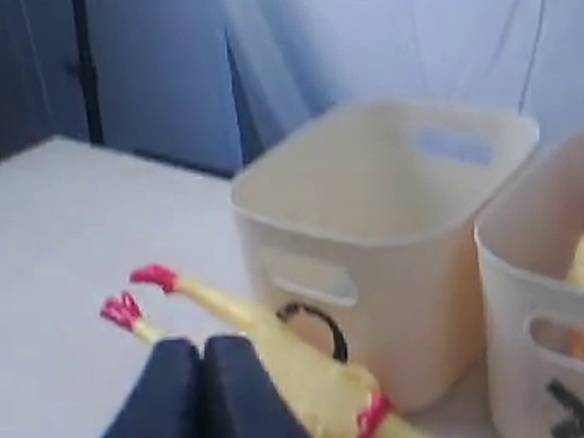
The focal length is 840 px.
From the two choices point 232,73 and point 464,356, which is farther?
point 232,73

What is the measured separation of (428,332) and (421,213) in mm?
228

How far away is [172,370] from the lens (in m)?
0.104

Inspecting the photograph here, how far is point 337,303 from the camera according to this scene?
591 mm

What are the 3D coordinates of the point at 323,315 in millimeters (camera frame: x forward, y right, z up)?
(604, 22, -67)

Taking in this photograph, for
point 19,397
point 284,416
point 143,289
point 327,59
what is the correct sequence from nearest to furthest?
point 284,416
point 19,397
point 143,289
point 327,59

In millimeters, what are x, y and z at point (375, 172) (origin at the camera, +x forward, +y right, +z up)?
(793, 76, 43)

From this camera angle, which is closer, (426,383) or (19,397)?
(426,383)

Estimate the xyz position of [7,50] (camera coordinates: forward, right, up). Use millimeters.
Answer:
(1869, -649, 385)

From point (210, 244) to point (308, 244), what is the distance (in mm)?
313

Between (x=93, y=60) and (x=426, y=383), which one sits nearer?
(x=426, y=383)

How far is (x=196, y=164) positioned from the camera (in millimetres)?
1502

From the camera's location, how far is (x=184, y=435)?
90 millimetres

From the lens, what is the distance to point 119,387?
678mm

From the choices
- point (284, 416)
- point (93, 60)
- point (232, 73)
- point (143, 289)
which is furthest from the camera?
point (232, 73)

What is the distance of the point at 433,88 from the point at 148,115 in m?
0.712

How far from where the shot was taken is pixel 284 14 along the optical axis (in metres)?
1.120

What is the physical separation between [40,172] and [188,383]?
1037mm

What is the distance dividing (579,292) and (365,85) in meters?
0.592

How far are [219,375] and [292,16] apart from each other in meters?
1.030

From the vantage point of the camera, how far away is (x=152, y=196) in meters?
0.989

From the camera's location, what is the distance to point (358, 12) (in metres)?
0.999

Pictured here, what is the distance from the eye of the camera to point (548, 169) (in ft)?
2.153
